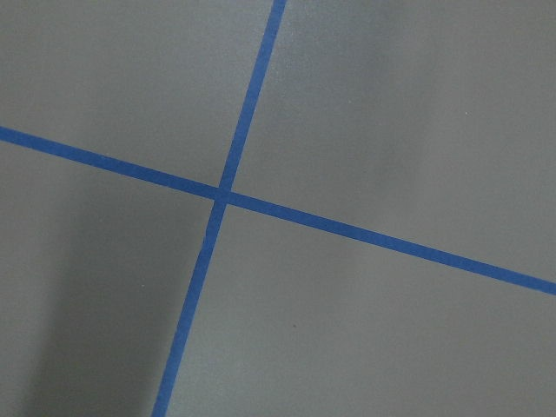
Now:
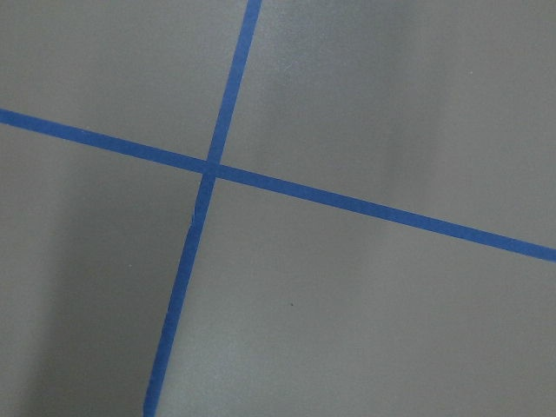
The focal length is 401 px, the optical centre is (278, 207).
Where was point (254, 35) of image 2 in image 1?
[265, 73]
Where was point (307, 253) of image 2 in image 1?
[310, 276]
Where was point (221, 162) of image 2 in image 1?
[232, 190]
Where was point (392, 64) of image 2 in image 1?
[391, 104]
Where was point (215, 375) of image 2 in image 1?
[220, 392]
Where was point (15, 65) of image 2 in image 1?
[41, 93]
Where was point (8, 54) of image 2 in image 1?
[34, 82]
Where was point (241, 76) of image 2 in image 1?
[252, 110]
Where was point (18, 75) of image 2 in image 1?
[43, 102]
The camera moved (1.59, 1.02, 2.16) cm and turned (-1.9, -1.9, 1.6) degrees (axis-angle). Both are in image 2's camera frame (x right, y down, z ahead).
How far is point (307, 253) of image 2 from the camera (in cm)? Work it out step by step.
Same point in image 1: (310, 276)
Lens distortion: small
Corrected for the turn = (310, 276) rotated by (1.9, 1.9, -1.6) degrees = (325, 261)
Shift in x = 325 - 307 = 18 px
Pixels from centre = 325 - 278 = 47 px
Depth = (focal length * move right - pixels from centre * move ahead) / shift = (401 * 1.59 - 47 * 2.16) / 18 = (637.59 - 101.52) / 18 = 536.07 / 18 = 29.8 cm
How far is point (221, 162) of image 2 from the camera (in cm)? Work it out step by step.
Same point in image 1: (232, 190)
Lens distortion: small
Corrected for the turn = (232, 190) rotated by (1.9, 1.9, -1.6) degrees = (245, 178)
Shift in x = 245 - 221 = 24 px
Pixels from centre = 245 - 278 = -33 px
Depth = (focal length * move right - pixels from centre * move ahead) / shift = (401 * 1.59 - (-33) * 2.16) / 24 = (637.59 - (-71.28)) / 24 = 708.87 / 24 = 29.5 cm
